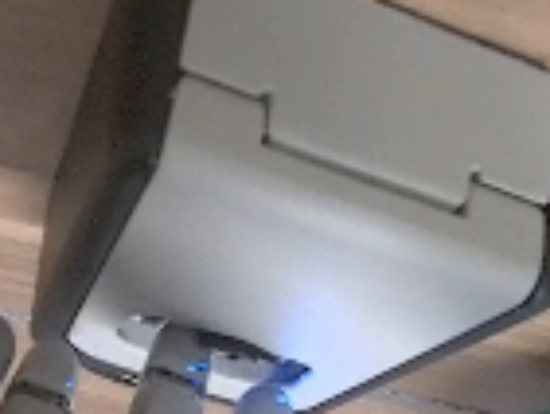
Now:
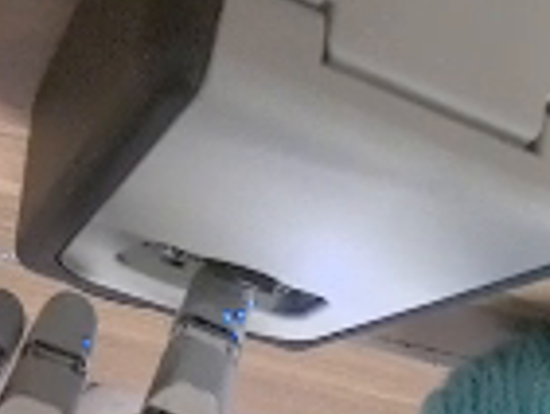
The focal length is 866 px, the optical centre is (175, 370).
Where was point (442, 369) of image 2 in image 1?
out of view
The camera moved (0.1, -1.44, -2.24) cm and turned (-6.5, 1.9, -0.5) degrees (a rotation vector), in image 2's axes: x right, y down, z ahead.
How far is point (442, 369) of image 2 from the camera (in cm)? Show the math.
Same point in image 1: out of view, so can't triangulate
Estimated depth ≈ 39.3 cm
